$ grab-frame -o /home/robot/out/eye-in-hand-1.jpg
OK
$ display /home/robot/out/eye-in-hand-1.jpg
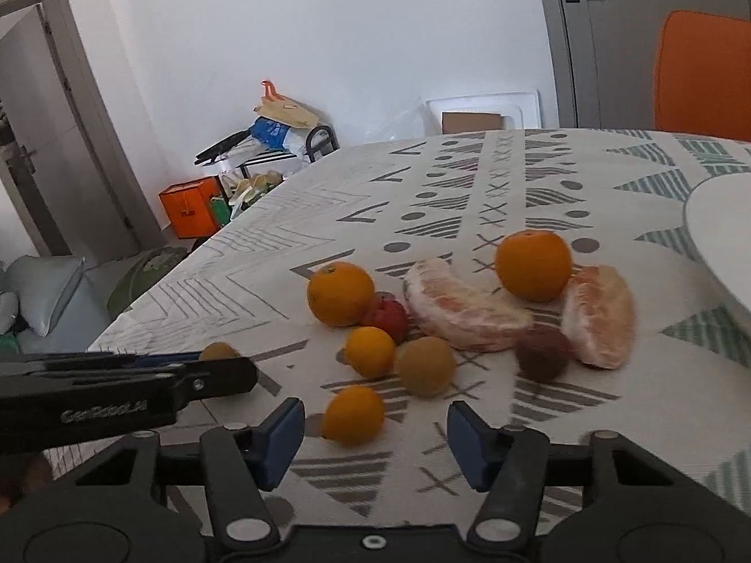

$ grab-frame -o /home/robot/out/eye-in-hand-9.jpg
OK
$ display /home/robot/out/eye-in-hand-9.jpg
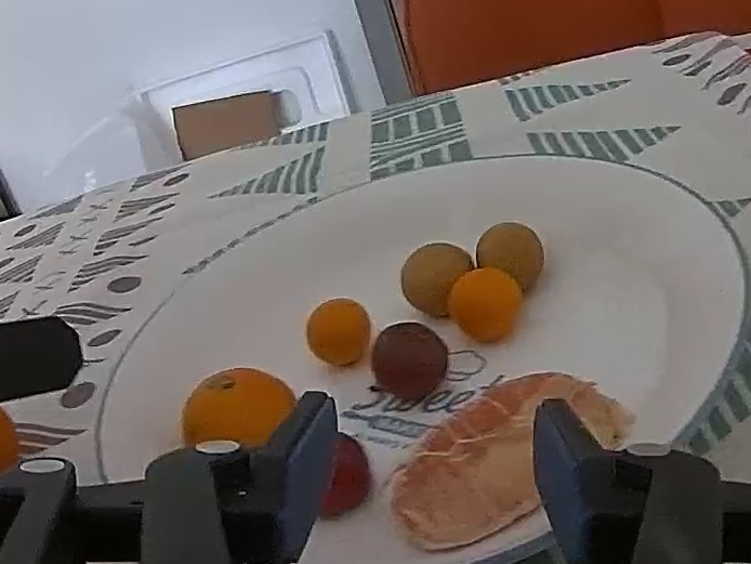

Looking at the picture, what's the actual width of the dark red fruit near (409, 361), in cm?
My estimate is 2.4 cm.

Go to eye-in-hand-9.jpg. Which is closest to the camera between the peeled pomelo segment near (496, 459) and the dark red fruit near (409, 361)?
Should be the peeled pomelo segment.

